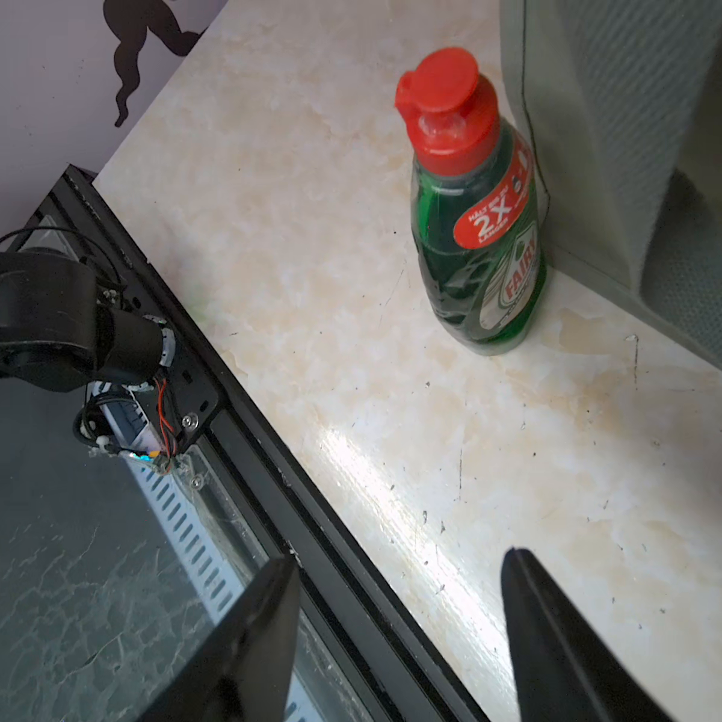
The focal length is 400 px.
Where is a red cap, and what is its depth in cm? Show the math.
Position in the image: (444, 98)
Edge pixels: (407, 130), (494, 94)
Size in the image = sqrt((494 - 407)^2 + (130 - 94)^2) = 94 px
True size: about 2.9 cm
Distance from the camera = focal length * true size / size in the image = 400 * 2.9 / 94 = 12.3 cm
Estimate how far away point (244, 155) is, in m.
0.432
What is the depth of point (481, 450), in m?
0.292
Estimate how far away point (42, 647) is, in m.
0.383
